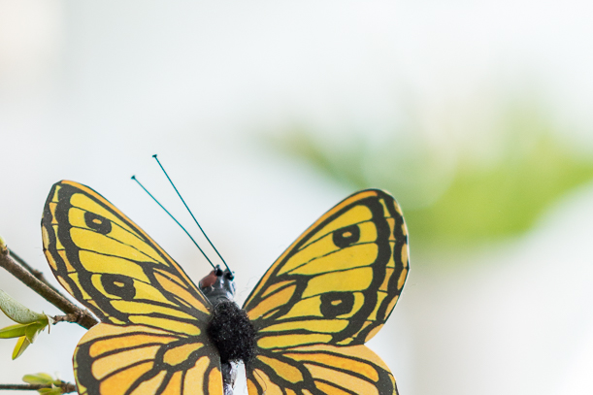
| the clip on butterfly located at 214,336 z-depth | 34 centimetres |
